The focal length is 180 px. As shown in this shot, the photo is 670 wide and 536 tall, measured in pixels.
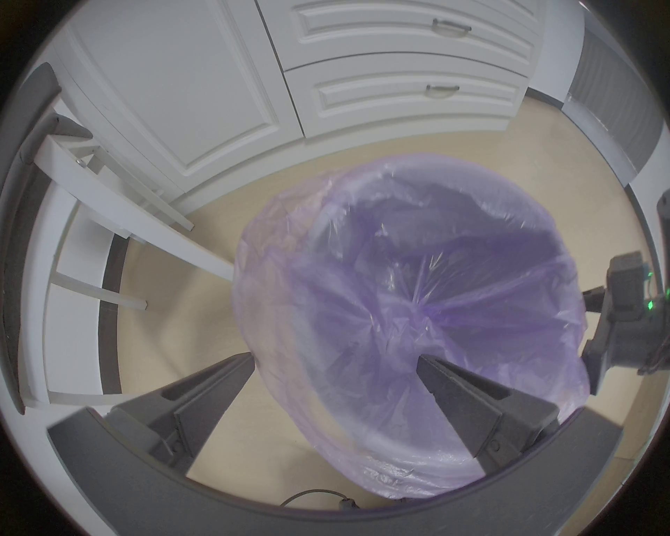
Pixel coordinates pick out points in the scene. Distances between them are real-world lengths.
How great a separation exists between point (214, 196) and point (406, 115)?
2.100 ft

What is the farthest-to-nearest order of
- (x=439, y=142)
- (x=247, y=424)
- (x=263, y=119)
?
1. (x=439, y=142)
2. (x=263, y=119)
3. (x=247, y=424)

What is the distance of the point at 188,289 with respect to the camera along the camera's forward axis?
42.5 cm

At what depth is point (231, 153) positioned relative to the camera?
38.8cm

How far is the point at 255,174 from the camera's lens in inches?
19.31

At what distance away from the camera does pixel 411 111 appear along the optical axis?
380mm

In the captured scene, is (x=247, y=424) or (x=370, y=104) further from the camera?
(x=370, y=104)

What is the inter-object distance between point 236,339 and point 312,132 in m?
0.541

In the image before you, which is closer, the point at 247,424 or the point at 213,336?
the point at 247,424

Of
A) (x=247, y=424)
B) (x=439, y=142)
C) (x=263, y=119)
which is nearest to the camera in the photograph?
(x=247, y=424)

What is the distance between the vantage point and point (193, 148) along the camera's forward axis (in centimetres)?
33.2

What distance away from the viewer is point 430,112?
0.384 metres

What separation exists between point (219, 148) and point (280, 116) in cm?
17.7

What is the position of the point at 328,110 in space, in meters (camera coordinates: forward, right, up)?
(0.356, -0.016, 0.388)

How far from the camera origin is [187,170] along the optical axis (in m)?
0.377

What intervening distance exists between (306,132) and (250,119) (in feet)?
0.475

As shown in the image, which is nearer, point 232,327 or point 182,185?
point 232,327

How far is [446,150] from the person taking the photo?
0.435 m

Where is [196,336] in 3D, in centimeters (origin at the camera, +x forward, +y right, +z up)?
(37.5, -35.1, -17.2)

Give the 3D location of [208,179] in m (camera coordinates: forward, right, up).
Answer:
(0.437, -0.375, 0.266)

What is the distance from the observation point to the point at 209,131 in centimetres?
31.2

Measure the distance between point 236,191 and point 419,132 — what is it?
0.620 metres

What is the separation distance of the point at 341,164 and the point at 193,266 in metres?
0.521
